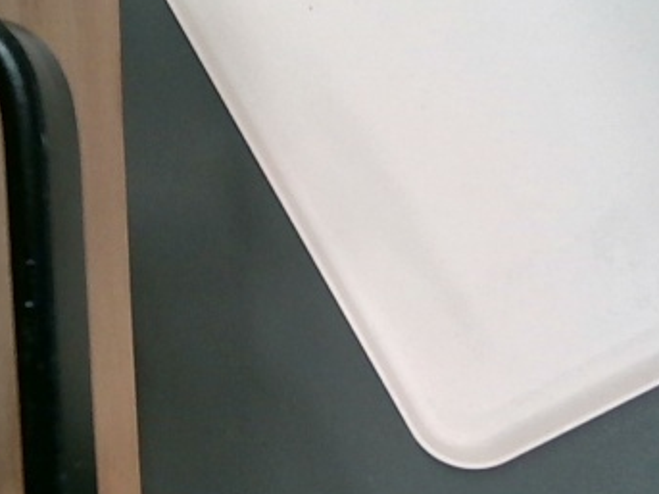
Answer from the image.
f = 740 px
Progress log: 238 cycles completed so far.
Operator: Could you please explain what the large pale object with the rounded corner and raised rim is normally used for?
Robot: It looks like a tray, which is normally used for holding or carrying things such as food and drinks.
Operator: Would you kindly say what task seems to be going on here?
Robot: No task is clearly under way, as the view just shows a pale, tray-like object resting on a dark grey surface.
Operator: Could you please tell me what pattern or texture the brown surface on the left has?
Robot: Faint wood grain
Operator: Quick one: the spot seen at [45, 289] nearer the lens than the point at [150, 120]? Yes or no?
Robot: yes
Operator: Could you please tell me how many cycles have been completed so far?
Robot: 238 cycles
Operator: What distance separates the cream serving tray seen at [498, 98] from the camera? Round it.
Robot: 14 inches
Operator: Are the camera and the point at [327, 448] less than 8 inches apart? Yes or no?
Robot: no
